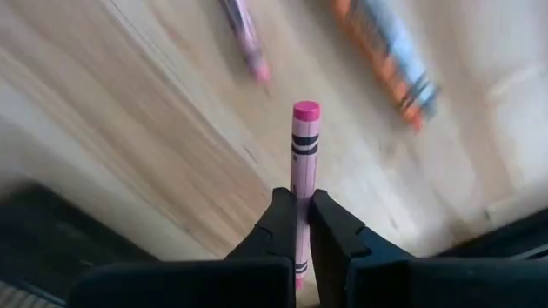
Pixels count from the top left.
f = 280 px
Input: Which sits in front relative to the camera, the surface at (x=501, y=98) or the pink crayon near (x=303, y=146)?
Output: The pink crayon near (x=303, y=146).
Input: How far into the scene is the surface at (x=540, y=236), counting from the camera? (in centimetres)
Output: 18.1 centimeters.
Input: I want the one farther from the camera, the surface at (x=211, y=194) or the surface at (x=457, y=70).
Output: The surface at (x=211, y=194).
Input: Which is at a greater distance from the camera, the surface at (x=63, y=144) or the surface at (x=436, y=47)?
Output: The surface at (x=63, y=144).
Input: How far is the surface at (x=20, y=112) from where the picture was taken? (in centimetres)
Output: 13.8 centimeters.
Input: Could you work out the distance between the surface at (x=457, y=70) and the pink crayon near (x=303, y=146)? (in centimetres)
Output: 9.6 centimeters.
